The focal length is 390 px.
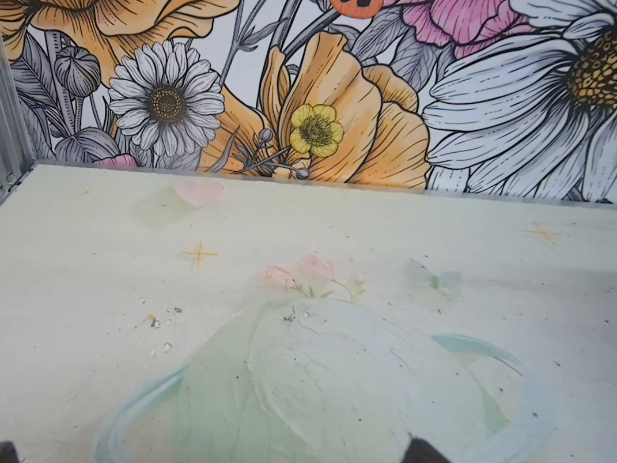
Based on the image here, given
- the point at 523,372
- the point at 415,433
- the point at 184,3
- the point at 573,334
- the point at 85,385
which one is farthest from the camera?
the point at 184,3

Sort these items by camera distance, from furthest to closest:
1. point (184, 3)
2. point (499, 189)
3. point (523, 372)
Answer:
1. point (499, 189)
2. point (184, 3)
3. point (523, 372)

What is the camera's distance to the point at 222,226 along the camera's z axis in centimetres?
36.3

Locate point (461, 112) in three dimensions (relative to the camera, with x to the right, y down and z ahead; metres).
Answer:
(0.153, -0.116, 0.465)

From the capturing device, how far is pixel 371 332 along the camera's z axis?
296mm

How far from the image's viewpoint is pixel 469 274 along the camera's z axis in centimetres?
36.9

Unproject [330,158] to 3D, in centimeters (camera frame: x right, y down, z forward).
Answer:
(2.1, -8.0, 48.0)

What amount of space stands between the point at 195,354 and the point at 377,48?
0.330 m

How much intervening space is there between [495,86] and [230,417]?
40.3 cm

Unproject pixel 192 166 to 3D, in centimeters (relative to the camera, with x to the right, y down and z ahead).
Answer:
(-14.6, -7.6, 46.7)

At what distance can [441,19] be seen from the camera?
41.2 cm

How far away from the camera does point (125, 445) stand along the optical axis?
0.194m

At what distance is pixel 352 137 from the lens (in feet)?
1.535

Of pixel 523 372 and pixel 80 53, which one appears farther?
pixel 80 53

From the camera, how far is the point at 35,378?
20.9 cm

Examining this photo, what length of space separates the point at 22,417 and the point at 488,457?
0.266 meters

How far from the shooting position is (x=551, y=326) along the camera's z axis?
1.101ft

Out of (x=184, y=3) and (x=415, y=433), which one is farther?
(x=184, y=3)

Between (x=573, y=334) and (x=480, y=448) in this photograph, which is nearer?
(x=480, y=448)

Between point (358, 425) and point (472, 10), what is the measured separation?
0.363m

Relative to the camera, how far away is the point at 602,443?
0.871 feet

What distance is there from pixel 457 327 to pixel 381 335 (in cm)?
6.0

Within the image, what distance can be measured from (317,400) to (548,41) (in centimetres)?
38.9
